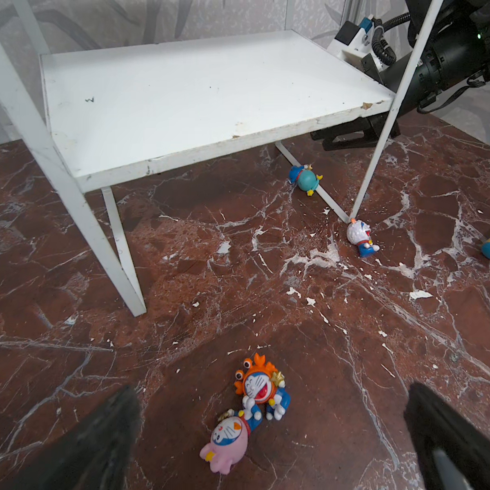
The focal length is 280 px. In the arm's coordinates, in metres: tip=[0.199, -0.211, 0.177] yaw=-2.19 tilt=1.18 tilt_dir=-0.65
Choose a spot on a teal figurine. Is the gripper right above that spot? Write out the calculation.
Teal figurine: at (302, 176)
Going straight down, the gripper lands at: (252, 458)
Gap right in the image ≈ 0.060 m
Gap up in the image ≈ 0.316 m
Image right, in the arm's axes = (cos(yaw), sin(yaw)) = (cos(-2.19), sin(-2.19)) = (-0.580, -0.814)
Image up, in the arm's axes = (-sin(yaw), cos(yaw)) = (0.814, -0.580)
Move = gap right × image right + gap up × image up = 0.060 × (-0.580, -0.814) + 0.316 × (0.814, -0.580) = (0.222, -0.232) m
New position = tip + move = (0.199, -0.211) + (0.222, -0.232) = (0.421, -0.443) m
Length of the move = √(0.222² + (-0.232)²) = 0.321 m
Lined up (within 0.02 m)? 0.321 ≥ 0.02, so no
